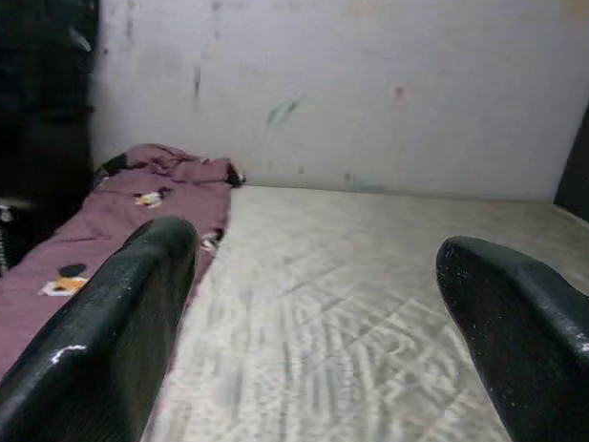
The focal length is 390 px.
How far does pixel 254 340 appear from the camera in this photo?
706mm

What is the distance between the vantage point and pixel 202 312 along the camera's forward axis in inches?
30.20

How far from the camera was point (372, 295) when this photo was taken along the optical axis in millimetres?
871

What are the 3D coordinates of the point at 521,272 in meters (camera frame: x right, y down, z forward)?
(0.043, 0.010, 0.074)

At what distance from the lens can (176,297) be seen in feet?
0.29

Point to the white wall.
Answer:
(368, 85)

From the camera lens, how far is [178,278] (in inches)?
3.51

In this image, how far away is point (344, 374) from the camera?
648mm

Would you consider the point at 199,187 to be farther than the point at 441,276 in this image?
Yes

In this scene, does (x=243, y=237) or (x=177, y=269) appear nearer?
(x=177, y=269)

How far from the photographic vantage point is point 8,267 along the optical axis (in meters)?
1.21

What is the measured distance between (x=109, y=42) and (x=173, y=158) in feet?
1.44

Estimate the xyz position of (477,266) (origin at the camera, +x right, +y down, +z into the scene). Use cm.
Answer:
(4.0, 1.0, 8.4)

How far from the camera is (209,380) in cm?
61.4

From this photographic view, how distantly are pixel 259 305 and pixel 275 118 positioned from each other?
0.84 metres

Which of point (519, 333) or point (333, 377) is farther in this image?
point (333, 377)

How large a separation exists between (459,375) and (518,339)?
2.253 feet

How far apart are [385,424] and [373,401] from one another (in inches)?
1.62
